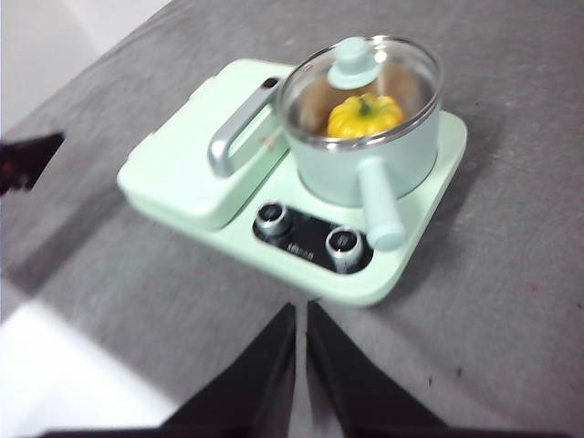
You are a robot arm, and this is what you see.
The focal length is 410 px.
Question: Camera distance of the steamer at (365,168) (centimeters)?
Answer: 36.6 cm

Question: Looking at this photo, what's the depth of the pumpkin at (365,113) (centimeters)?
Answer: 42.5 cm

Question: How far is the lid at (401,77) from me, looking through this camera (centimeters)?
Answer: 41.1 cm

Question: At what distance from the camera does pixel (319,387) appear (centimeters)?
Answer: 9.6 cm

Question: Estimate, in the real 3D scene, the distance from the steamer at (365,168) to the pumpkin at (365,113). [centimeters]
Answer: 8.7 cm

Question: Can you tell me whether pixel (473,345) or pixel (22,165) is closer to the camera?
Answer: Pixel (473,345)

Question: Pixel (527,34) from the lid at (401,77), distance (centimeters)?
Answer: 33.7 cm

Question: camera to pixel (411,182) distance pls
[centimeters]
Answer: 40.5 cm

